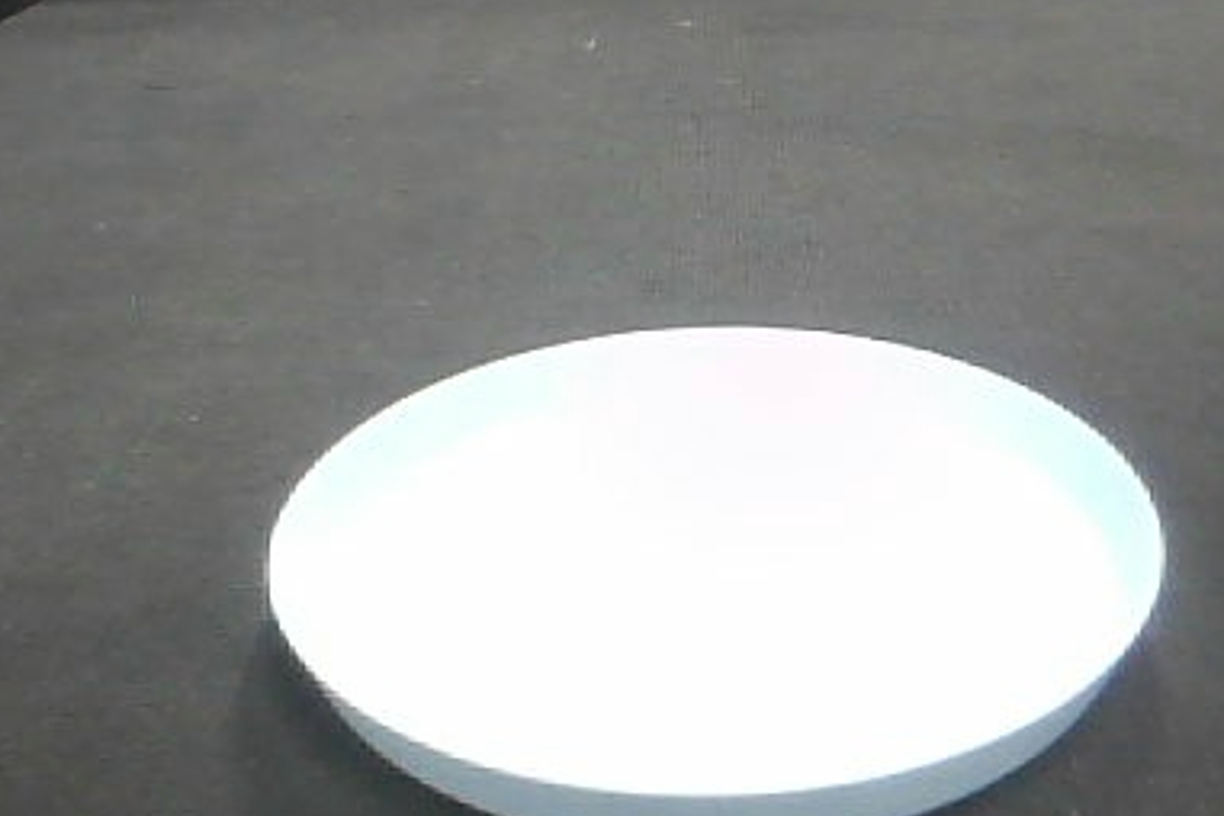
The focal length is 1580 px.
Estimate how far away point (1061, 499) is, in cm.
36.2
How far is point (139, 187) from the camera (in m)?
0.62
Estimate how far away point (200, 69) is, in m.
0.80
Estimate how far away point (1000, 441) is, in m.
0.38
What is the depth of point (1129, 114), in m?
0.68
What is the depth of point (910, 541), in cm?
35.6
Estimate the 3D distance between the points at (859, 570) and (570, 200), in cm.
28.6
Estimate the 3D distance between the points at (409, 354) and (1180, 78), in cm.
42.1
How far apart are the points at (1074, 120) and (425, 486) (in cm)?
39.3
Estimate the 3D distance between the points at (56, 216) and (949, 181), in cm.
33.9
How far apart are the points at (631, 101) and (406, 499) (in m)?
0.38
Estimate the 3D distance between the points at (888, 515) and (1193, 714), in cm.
8.8
